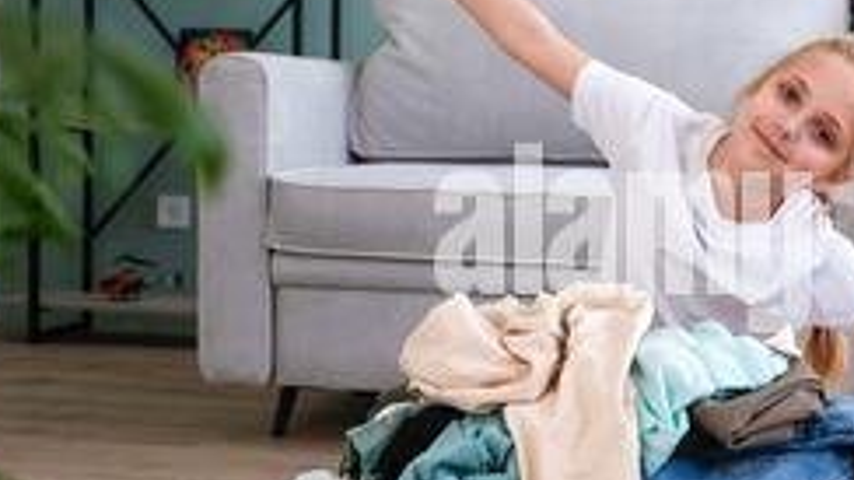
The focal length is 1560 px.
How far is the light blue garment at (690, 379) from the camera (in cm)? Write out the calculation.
Edge pixels: (643, 472), (788, 359)
Actual span ≈ 16.9 cm
Span in pixels = √((788 − 643)² + (472 − 359)²) = 184 px
Depth = focal length × actual span / span in pixels = 1560 × 16.9 / 184 = 143.3 cm
